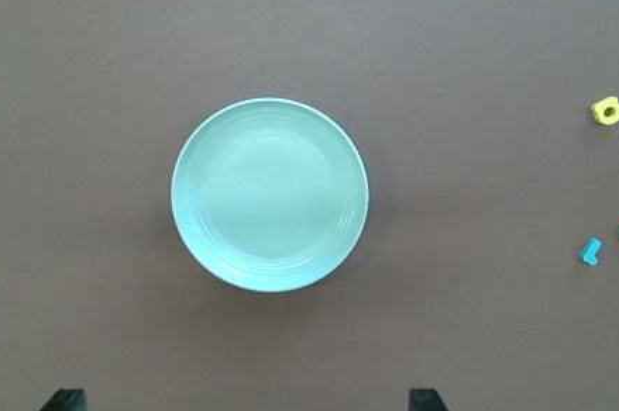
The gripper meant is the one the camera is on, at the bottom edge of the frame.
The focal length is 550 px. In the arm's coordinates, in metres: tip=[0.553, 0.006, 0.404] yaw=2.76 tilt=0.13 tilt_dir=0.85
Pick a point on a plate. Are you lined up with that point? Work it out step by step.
Plate: at (271, 194)
Going straight down, the gripper lands at: (290, 173)
Error right in the image ≈ -0.020 m
Error up in the image ≈ -0.023 m
Image right, in the arm's axes = (cos(yaw), sin(yaw)) = (cos(2.76), sin(2.76)) = (-0.928, 0.372)
Image up, in the arm's axes = (-sin(yaw), cos(yaw)) = (-0.372, -0.928)
Move = error right * image right + error up * image up = -0.020 * (-0.928, 0.372) + (-0.023) * (-0.372, -0.928) = (0.027, 0.014) m
Goal = tip + move = (0.553, 0.006) + (0.027, 0.014) = (0.580, 0.020) m
Distance to move = sqrt(0.027^2 + 0.014^2) = 0.030 m
Lined up (within 0.02 m)? 0.030 >= 0.02, so no
